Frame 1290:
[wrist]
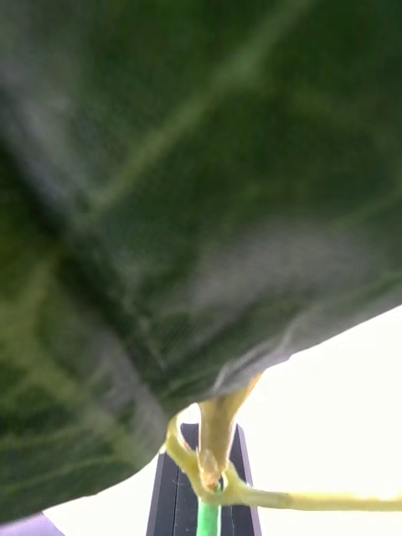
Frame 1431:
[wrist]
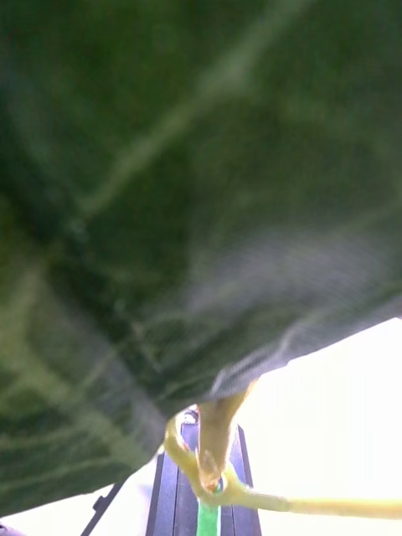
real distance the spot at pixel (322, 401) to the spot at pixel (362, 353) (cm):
11.7
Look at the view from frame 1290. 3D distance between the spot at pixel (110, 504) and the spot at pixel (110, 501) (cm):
0.4
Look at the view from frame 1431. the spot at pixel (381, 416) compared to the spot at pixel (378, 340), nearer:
spot at pixel (381, 416)
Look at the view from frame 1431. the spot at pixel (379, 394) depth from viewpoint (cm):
47.2
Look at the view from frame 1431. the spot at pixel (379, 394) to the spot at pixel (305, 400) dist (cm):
10.5
